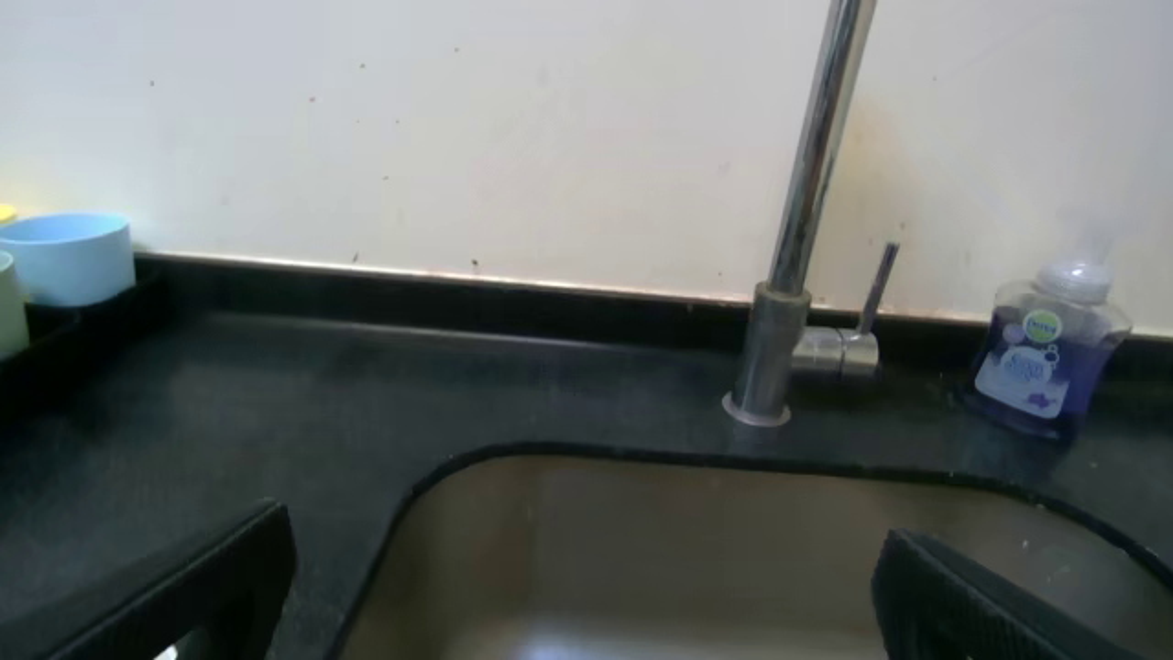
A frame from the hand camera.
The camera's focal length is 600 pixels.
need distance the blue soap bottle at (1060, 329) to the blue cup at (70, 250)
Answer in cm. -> 65.5 centimeters.
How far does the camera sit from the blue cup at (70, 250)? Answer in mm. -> 393 millimeters.
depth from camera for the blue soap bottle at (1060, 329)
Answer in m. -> 0.392 meters.
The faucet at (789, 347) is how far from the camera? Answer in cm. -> 38.3 centimeters.
